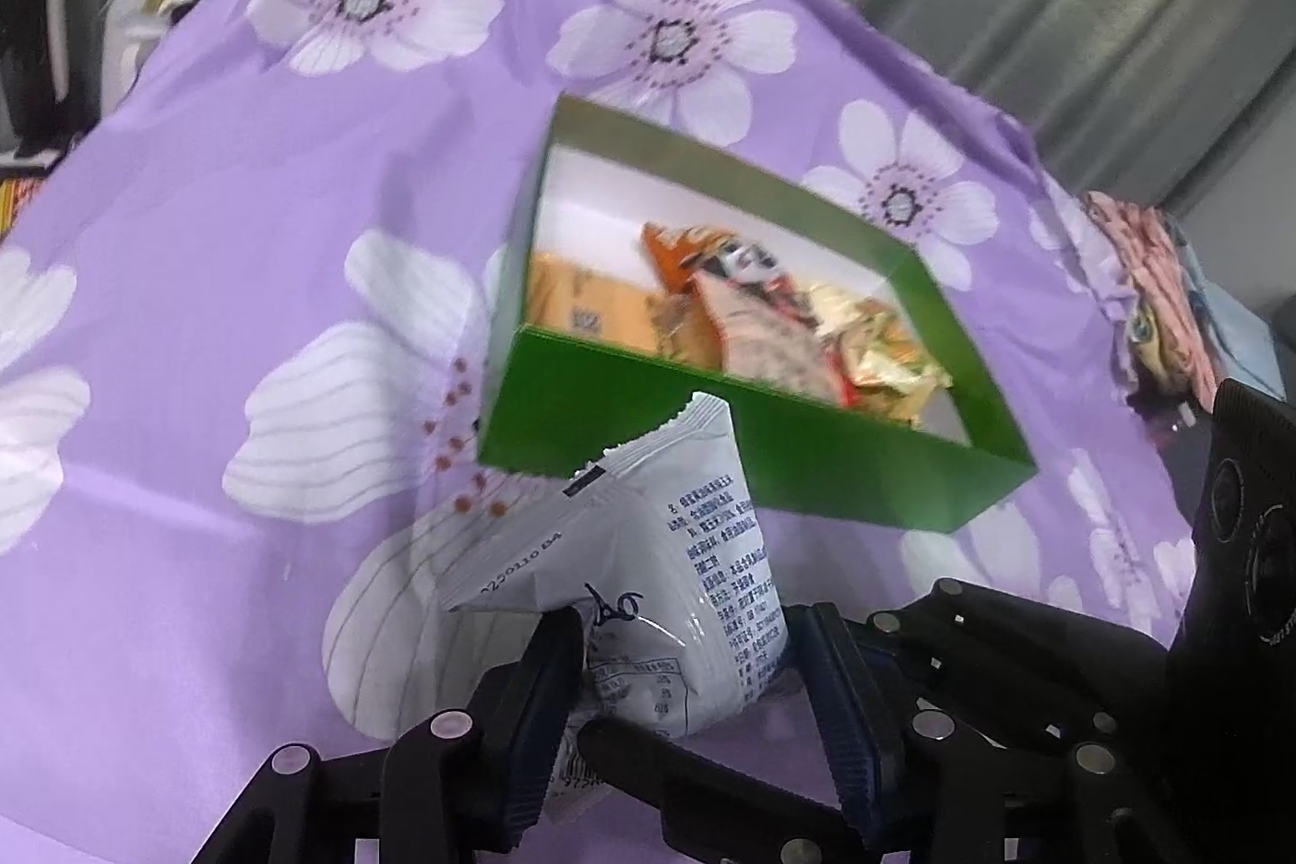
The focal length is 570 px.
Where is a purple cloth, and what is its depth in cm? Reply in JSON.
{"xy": [238, 208], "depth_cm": 18.0}
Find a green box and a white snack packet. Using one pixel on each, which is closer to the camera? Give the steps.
Green box: at (822, 466), depth ≈ 22.3 cm
White snack packet: at (681, 577), depth ≈ 10.3 cm
Compare the depths: 10.3 < 22.3
Closer to the camera: white snack packet
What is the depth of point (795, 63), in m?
0.44
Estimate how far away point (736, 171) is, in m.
0.30
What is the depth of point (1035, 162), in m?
0.50
